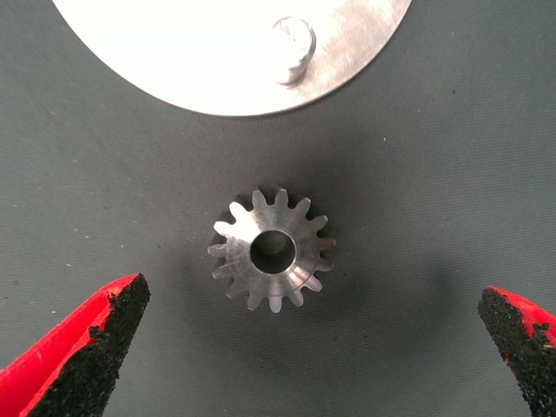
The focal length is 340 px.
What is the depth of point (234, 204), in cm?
11.7
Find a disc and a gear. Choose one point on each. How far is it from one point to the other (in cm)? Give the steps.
Disc: at (207, 56), depth ≈ 11.8 cm
Gear: at (271, 251), depth ≈ 12.4 cm
Gap in the image plane ≈ 7.3 cm
Depth gap = 12.4 − 11.8 = 0.6 cm
Straight-line distance = √(gap in the image plane² + depth gap²) = √(7.3² + 0.6²) = 7.3 cm
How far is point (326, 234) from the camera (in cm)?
13.7
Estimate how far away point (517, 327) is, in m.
0.08
